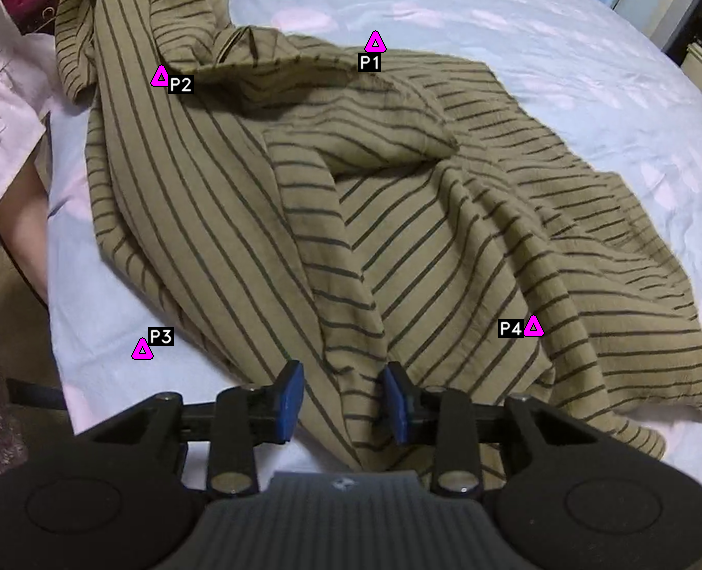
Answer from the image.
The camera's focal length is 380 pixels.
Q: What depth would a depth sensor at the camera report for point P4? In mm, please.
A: Approximately 168 mm
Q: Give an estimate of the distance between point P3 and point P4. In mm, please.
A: Approximately 198 mm
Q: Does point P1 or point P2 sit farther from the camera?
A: Point P1
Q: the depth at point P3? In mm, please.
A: Approximately 183 mm
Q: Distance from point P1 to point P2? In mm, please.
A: Approximately 245 mm
